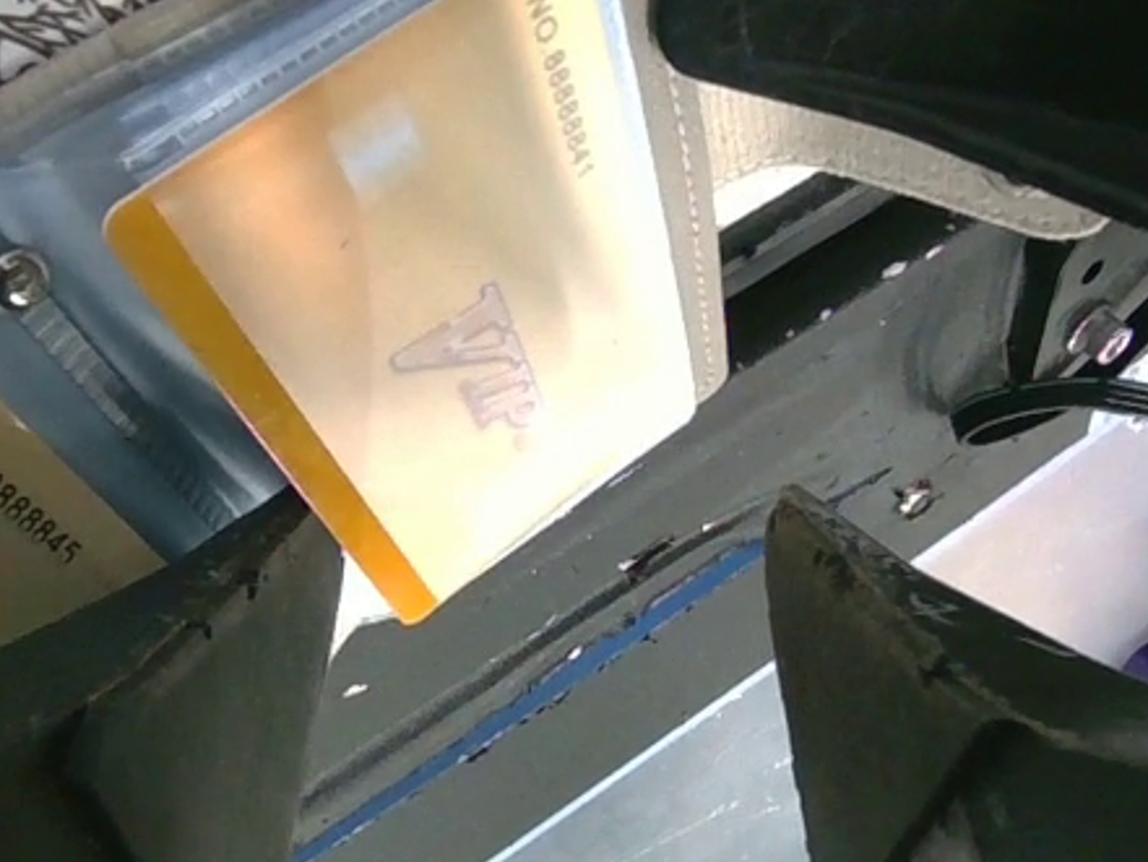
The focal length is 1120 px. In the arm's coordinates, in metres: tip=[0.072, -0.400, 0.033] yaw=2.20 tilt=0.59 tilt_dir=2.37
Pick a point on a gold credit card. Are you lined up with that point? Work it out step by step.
Gold credit card: pixel (399, 256)
Where the gripper would land: (509, 456)
Gap right in the picture: about -0.012 m
Gap up in the picture: about 0.040 m
Picture right, in the arm's axes = (cos(yaw), sin(yaw)) = (cos(2.20), sin(2.20)) = (-0.589, 0.808)
Picture up, in the arm's axes = (-sin(yaw), cos(yaw)) = (-0.808, -0.589)
Move = gap right * picture right + gap up * picture up = -0.012 * (-0.589, 0.808) + 0.040 * (-0.808, -0.589) = (-0.025, -0.033) m
Target = tip + move = (0.072, -0.400) + (-0.025, -0.033) = (0.047, -0.433) m
Length of the move = sqrt((-0.025)^2 + (-0.033)^2) = 0.041 m
Lined up (within 0.02 m)? 0.041 >= 0.02, so no
